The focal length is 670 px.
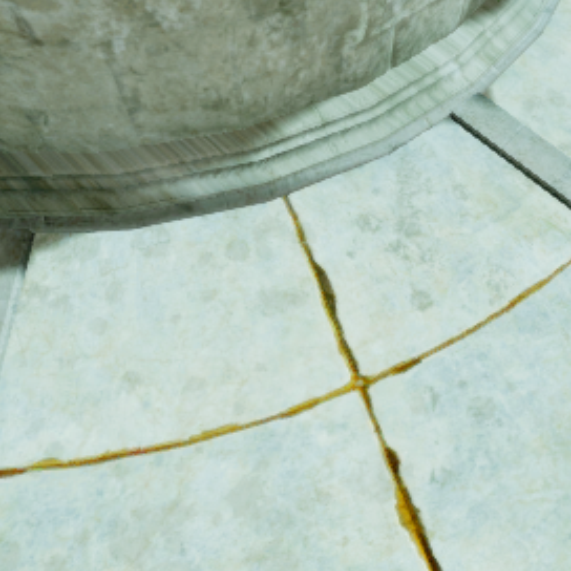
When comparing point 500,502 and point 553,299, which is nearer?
point 500,502

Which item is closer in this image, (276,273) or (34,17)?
(34,17)

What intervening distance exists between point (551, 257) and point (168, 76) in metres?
1.92

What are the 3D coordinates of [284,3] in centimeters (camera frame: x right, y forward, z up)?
(-1, 259, 113)

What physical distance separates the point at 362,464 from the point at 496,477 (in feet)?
1.75

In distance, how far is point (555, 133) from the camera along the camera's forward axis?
334cm

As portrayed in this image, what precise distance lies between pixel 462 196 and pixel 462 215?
0.11m

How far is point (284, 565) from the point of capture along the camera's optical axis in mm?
2702

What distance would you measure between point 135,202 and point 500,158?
1802 mm

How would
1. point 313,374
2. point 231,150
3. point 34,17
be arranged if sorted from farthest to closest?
1. point 231,150
2. point 313,374
3. point 34,17

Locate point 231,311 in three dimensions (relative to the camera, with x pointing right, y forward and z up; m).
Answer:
(-0.21, 3.08, -0.09)

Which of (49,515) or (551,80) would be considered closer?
(49,515)

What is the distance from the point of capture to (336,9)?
2.72 meters

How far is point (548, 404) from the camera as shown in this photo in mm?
2828

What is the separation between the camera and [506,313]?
2988mm

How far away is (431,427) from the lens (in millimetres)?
2834

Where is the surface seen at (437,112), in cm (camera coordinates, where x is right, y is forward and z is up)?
(81, 339, 92)

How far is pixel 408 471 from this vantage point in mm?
2780

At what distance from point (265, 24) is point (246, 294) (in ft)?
3.88

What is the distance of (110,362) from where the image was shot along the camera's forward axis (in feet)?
9.97

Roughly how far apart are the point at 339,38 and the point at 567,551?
7.50 ft

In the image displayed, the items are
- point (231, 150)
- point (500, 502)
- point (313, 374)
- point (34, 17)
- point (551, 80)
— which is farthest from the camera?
point (551, 80)

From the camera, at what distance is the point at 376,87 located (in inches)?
130
